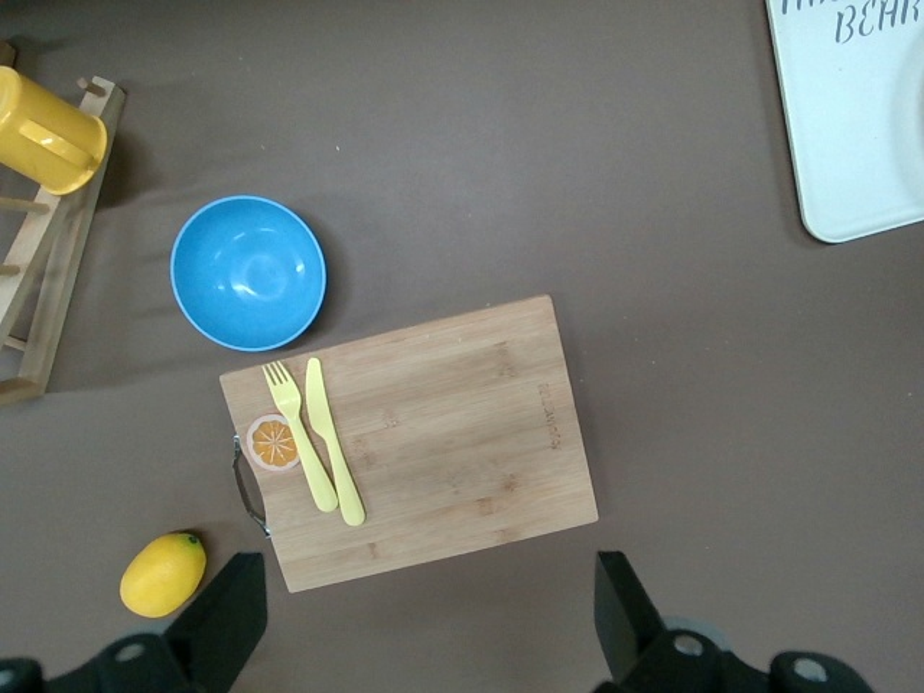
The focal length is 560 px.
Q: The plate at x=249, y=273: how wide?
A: Approx. 13.2 centimetres.
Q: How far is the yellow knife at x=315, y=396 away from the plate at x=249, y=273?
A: Approx. 13.0 centimetres.
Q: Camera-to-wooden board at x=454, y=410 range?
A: Approx. 54.4 centimetres.
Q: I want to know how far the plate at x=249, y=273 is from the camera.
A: Approx. 51.9 centimetres.
